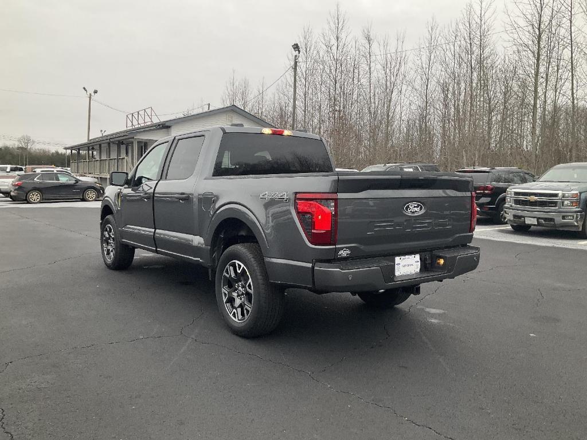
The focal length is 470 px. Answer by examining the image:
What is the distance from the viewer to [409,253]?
3.94 metres

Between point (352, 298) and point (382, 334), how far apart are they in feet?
4.10

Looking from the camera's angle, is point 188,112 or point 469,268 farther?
point 188,112

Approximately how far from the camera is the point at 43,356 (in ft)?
12.4

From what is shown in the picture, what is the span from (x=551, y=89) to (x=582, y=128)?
4.10 meters

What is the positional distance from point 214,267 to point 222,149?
4.07 feet

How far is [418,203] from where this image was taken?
395cm

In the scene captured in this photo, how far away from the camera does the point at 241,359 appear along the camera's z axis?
3748 mm

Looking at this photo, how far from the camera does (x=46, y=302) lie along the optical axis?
5.37 metres

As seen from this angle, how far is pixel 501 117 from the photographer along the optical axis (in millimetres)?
29625

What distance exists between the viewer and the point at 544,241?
10945 mm

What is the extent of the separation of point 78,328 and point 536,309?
481 cm

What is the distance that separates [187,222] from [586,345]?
12.9ft

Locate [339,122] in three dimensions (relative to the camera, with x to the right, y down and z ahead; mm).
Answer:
(3287, -6920, 33812)

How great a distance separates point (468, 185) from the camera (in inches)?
173

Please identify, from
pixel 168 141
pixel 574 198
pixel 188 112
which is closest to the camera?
pixel 168 141

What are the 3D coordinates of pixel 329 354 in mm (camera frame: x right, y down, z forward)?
(299, 1104, 3898)

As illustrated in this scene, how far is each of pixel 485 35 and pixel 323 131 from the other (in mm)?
12367

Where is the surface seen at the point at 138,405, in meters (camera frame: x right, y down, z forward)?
(-0.98, 1.17, 3.00)

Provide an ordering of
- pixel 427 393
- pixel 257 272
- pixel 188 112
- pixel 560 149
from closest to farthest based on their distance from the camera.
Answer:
1. pixel 427 393
2. pixel 257 272
3. pixel 560 149
4. pixel 188 112

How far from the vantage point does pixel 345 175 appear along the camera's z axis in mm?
3566

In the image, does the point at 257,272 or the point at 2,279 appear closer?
the point at 257,272

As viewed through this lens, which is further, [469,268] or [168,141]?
[168,141]
